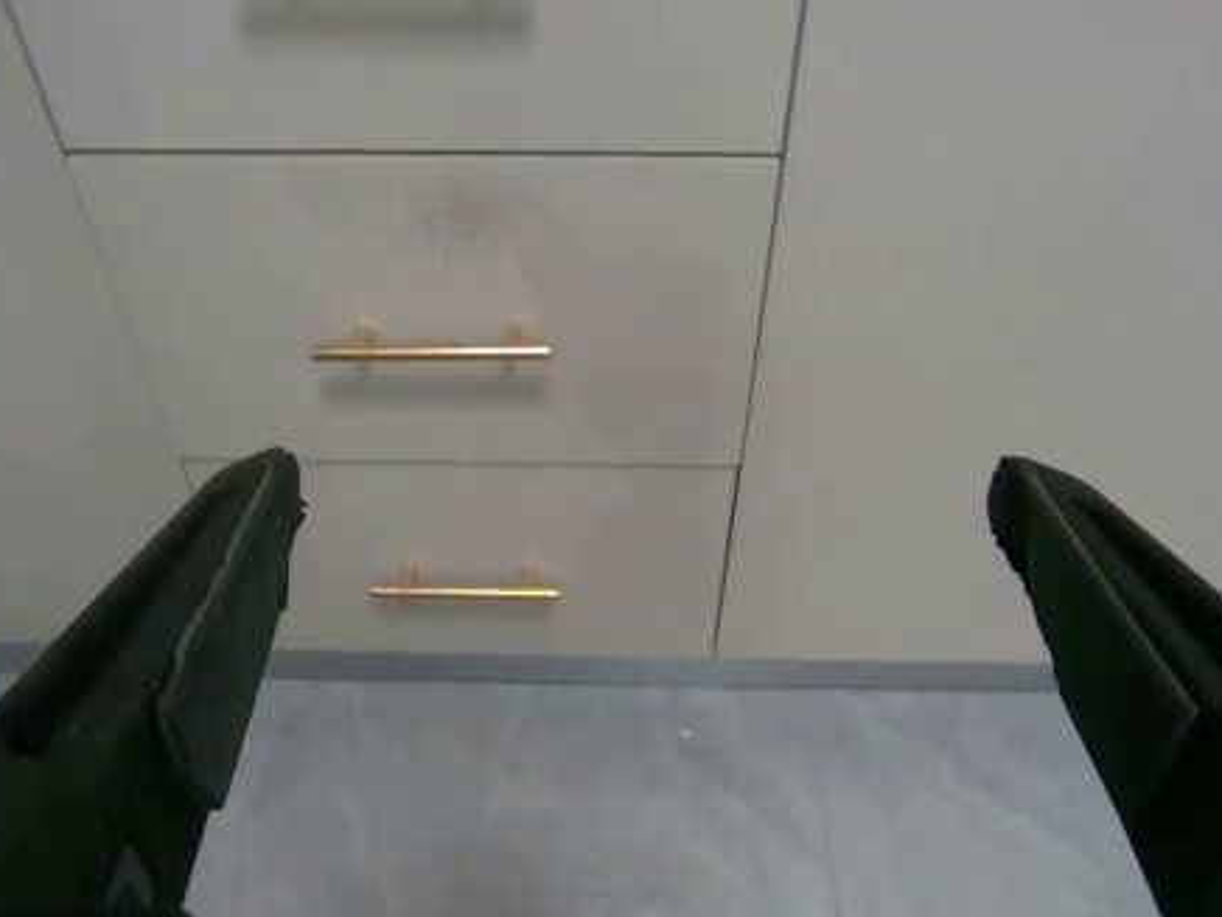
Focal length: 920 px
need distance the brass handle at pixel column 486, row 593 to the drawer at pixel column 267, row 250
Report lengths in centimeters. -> Roughly 32.9 centimeters in a straight line.
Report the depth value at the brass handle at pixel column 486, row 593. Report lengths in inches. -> 30.1 inches from the camera.
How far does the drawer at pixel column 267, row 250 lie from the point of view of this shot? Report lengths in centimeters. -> Looks like 55.5 centimeters.
